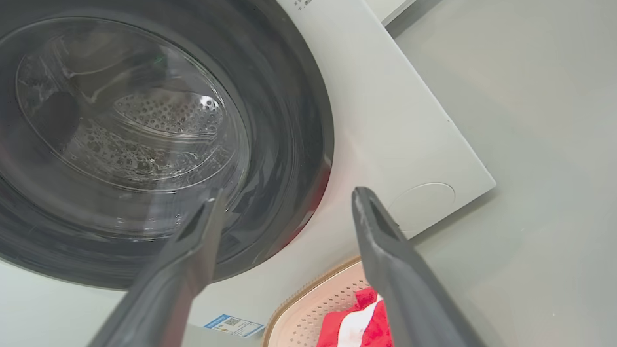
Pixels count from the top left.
Which sits in front relative to the camera, the surface at (25, 249) or the surface at (589, 308)?
[1] the surface at (589, 308) [2] the surface at (25, 249)

1

The surface at (34, 235) is how far from the camera?
[1] 215 mm [2] 412 mm [3] 789 mm

2

Now determine: the surface at (12, 0) or the surface at (455, 82), which is farther from the camera?
[1] the surface at (12, 0) [2] the surface at (455, 82)

2

What's farther from the viewpoint: the surface at (494, 80) or the surface at (268, 9)?
[1] the surface at (494, 80) [2] the surface at (268, 9)

1

The surface at (34, 235) to the surface at (494, 80), how far?
[1] 1514 mm [2] 813 mm

2

